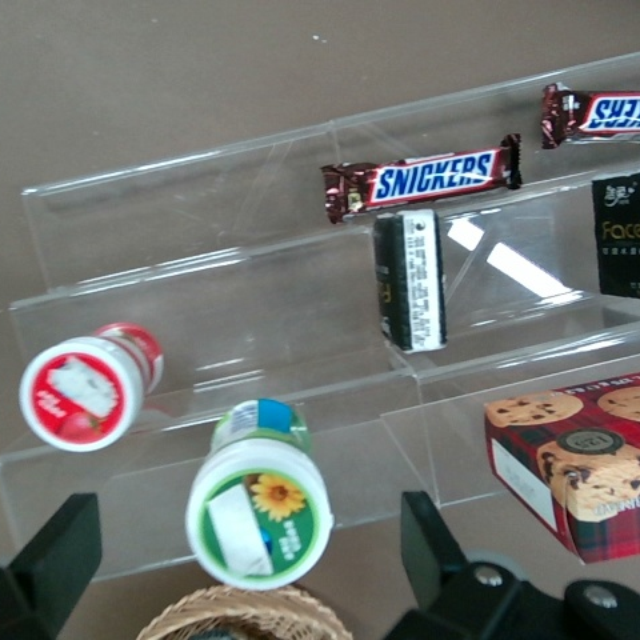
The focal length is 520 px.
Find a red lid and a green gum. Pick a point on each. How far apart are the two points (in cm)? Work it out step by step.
Red lid: at (82, 392), depth ≈ 24.4 cm
Green gum: at (259, 515), depth ≈ 18.9 cm
Offset across the image ≈ 9.5 cm
Depth offset = 24.4 - 18.9 = 5.5 cm
Straight-line distance = √(offset across the image² + depth offset²) = √(9.5² + 5.5²) = 11.0 cm
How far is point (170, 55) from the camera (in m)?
0.388
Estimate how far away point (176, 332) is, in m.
0.413
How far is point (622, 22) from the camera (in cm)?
39.6
